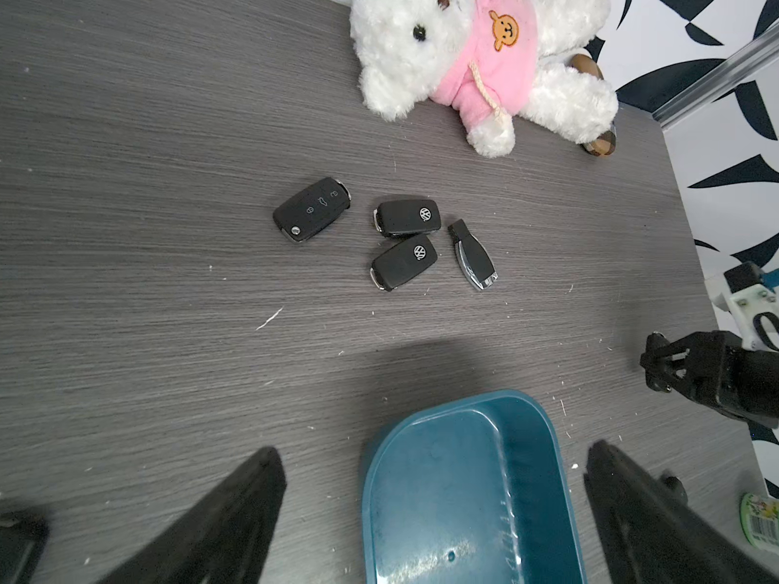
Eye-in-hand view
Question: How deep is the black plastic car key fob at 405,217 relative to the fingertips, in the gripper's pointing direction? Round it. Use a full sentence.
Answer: The along-axis distance from the fingertips to the black plastic car key fob at 405,217 works out to 25 centimeters.

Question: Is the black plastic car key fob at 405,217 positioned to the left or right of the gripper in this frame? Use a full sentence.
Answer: To grasp the black plastic car key fob at 405,217, the jaws have to slide left.

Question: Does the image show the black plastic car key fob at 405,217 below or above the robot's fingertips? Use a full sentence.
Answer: In the image, the black plastic car key fob at 405,217 is above the robot's fingertips.

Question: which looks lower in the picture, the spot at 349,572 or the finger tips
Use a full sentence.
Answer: The spot at 349,572 is lower in the picture.

